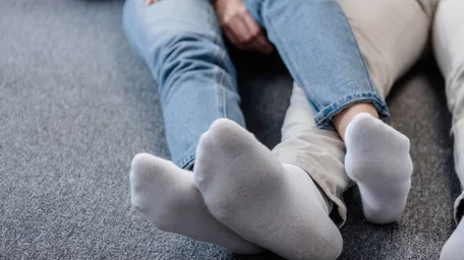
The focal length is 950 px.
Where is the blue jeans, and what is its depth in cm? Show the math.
Position in the image: (209, 61)
Opposite edges: (137, 53), (353, 37)
Span in pixels = sqrt((353 - 137)^2 + (53 - 37)^2) = 217 px
Real span: about 39.9 cm
Distance from the camera = focal length * real span / span in pixels = 950 * 39.9 / 217 = 174.7 cm
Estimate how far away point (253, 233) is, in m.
1.450
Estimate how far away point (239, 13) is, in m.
1.902
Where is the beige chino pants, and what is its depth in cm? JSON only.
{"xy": [461, 37], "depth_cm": 181.5}
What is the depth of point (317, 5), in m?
1.746
